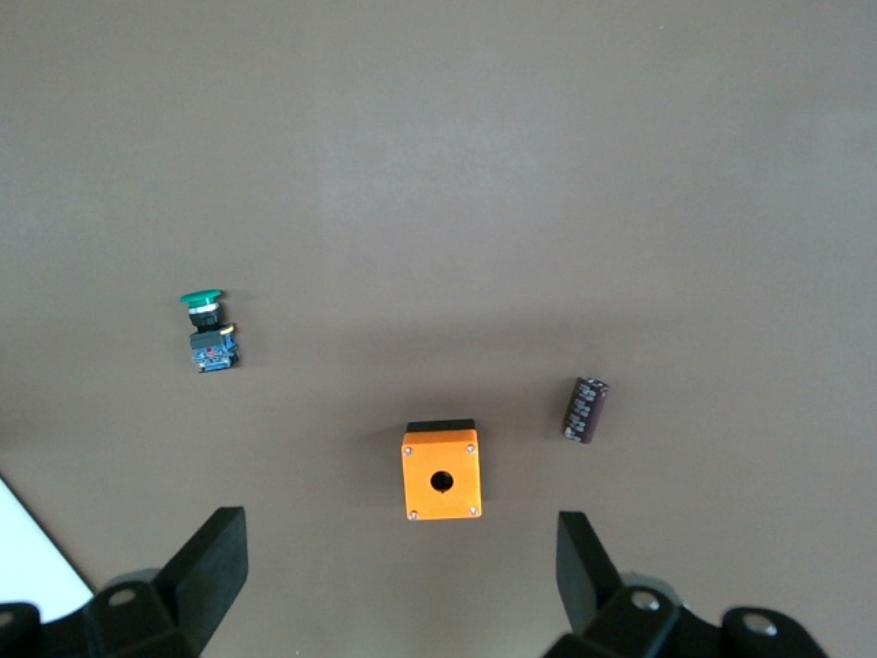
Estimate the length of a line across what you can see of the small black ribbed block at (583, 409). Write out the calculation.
Physical size ≈ 6.5 cm
Edge pixels: (573, 440), (594, 378)
Size in pixels = √((594 − 573)² + (440 − 378)²) = 65 px
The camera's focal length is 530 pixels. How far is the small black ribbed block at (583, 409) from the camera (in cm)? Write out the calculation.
Depth = focal length × physical size / size in pixels = 530 × 6.5 / 65 = 53.0 cm
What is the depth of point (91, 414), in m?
0.56
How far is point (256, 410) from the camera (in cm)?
56.0
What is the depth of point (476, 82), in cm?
49.2
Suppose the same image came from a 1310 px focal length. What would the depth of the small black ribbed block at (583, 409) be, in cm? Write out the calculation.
Depth = focal length × physical size / size in pixels = 1310 × 6.5 / 65 = 131.0 cm
